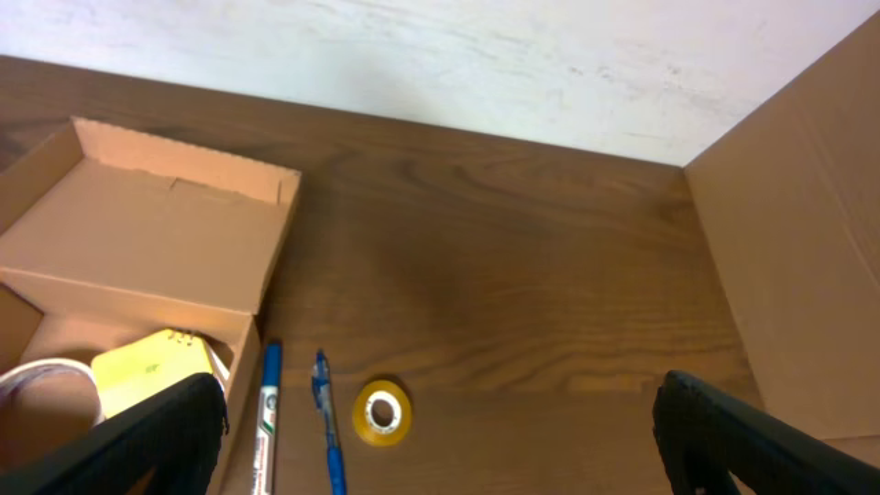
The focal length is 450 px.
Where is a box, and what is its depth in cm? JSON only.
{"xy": [145, 217], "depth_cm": 37.5}
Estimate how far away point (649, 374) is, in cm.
52.9
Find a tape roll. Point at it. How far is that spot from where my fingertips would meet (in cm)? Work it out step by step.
Where the fingertips would meet: pixel (435, 409), depth: about 9.5 cm
Tape roll: pixel (382, 435), depth: about 40.9 cm
Forward = object depth - fingertip depth = 40.9 - 9.5 = 31.4 cm
Right of the fingertips: about -4.9 cm
Down from the fingertips: about 14.0 cm
Total distance = sqrt(forward^2 + right^2 + down^2) = sqrt(31.4^2 + (-4.9)^2 + 14.0^2) = 34.7 cm
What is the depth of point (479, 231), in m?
0.56
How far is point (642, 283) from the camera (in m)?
0.59
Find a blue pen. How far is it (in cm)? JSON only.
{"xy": [319, 371], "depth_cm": 42.8}
